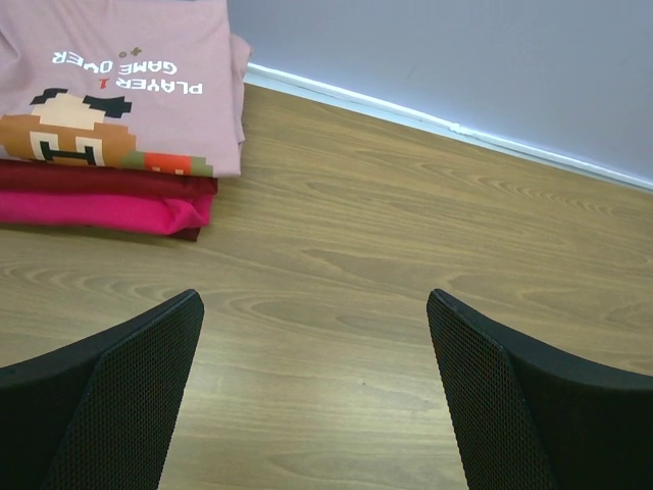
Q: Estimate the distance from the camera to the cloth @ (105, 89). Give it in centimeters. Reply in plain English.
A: I'd estimate 36.8 centimetres.
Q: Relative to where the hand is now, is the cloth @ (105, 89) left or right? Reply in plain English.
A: Left, as far as I can tell.
